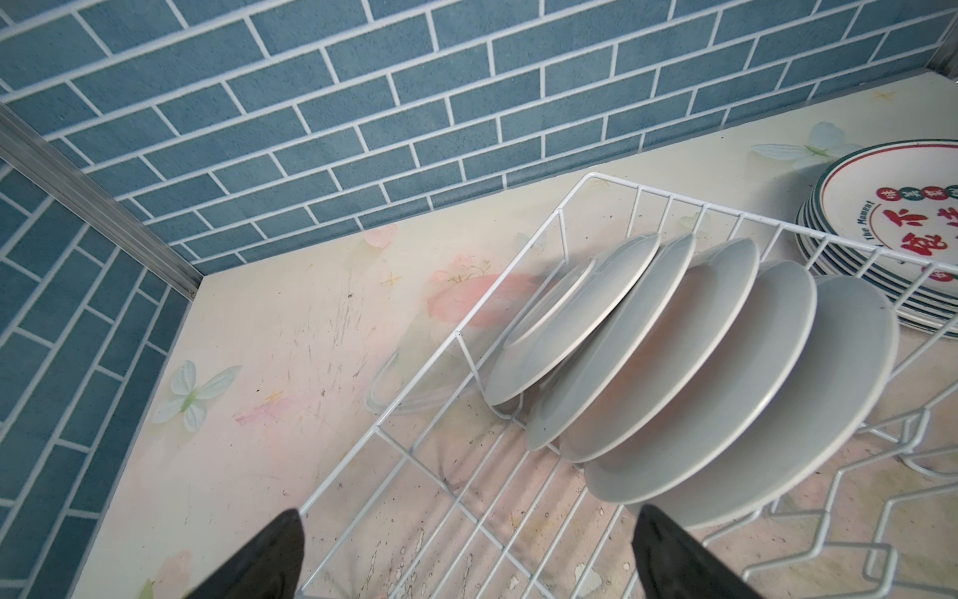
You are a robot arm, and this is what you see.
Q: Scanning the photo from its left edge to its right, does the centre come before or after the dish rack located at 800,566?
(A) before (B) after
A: (A)
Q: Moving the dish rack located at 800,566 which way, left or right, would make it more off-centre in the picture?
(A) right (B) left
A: (A)
